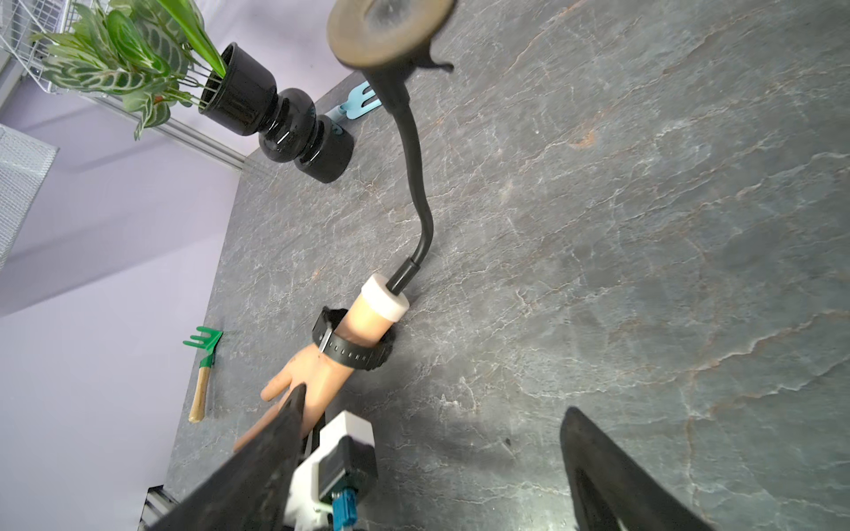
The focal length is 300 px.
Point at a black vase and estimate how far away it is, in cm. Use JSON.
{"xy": [243, 102], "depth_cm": 37.1}
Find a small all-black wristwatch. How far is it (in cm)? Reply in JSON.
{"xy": [346, 352], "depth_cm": 26.4}
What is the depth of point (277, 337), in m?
0.46
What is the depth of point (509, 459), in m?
0.23
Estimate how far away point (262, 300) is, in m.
0.53
